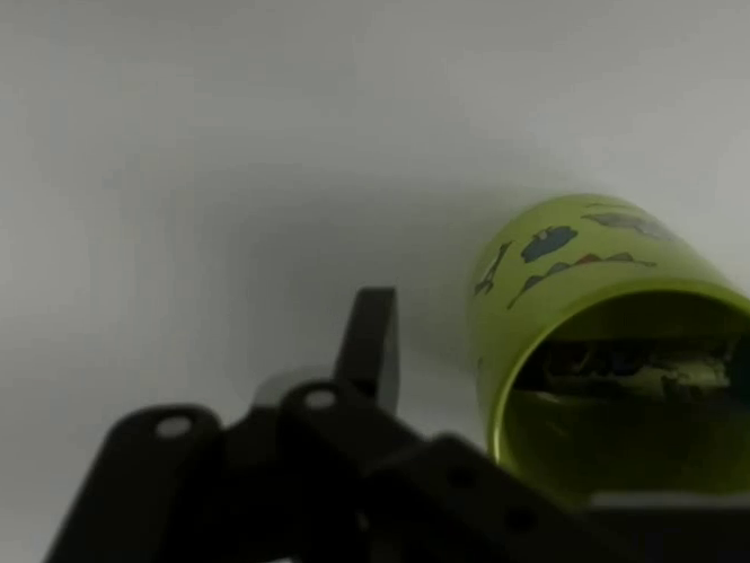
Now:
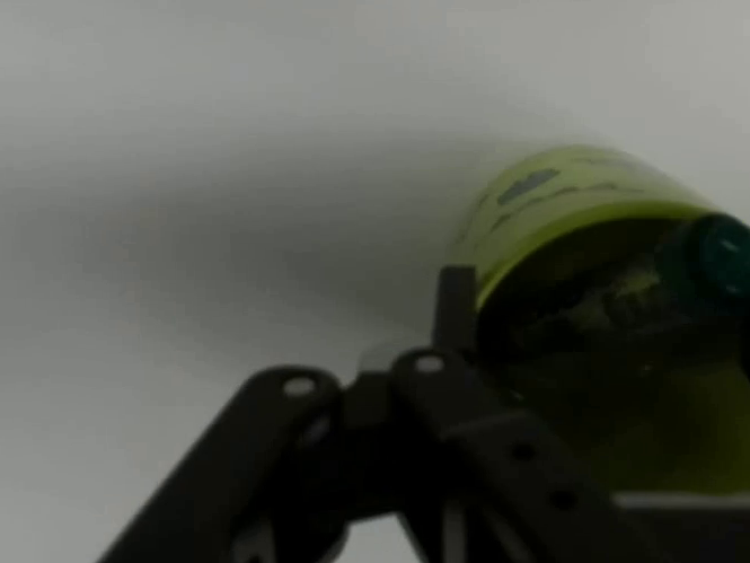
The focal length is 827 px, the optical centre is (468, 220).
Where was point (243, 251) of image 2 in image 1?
[287, 289]
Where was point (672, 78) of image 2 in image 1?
[667, 140]
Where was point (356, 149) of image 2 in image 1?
[390, 200]
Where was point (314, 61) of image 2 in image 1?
[354, 124]
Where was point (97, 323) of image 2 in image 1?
[153, 353]
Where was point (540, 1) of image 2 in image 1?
[555, 74]
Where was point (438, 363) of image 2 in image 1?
on the gripper
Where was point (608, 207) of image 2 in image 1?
[632, 282]
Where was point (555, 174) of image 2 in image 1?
[575, 235]
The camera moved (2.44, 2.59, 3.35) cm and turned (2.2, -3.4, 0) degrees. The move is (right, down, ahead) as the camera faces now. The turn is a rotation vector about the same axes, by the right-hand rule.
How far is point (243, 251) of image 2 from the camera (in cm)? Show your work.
Match in image 1: (287, 289)
Lens distortion: small
Without the rotation = (287, 289) rotated by (-2.2, 3.4, 0) degrees = (337, 320)
Parallax in x = 337 − 243 = 94 px
Pixels from centre = 337 − 468 = -131 px
Depth = (focal length × move right − pixels from centre × move ahead) / parallax = (827 × 2.44 − (-131) × 3.35) / 94 = (2017.88 − (-438.85)) / 94 = 2456.73 / 94 = 26.1 cm
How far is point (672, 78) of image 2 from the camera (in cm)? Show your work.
Match in image 1: (667, 140)
Lens distortion: small
Without the rotation = (667, 140) rotated by (-2.2, 3.4, 0) degrees = (719, 171)
Parallax in y = 171 − 78 = 93 px
Pixels from centre = 171 − 220 = -49 px
Depth = (focal length × move down − pixels from centre × move ahead) / parallax = (827 × 2.59 − (-49) × 3.35) / 93 = (2141.93 − (-164.15)) / 93 = 2306.08 / 93 = 24.8 cm
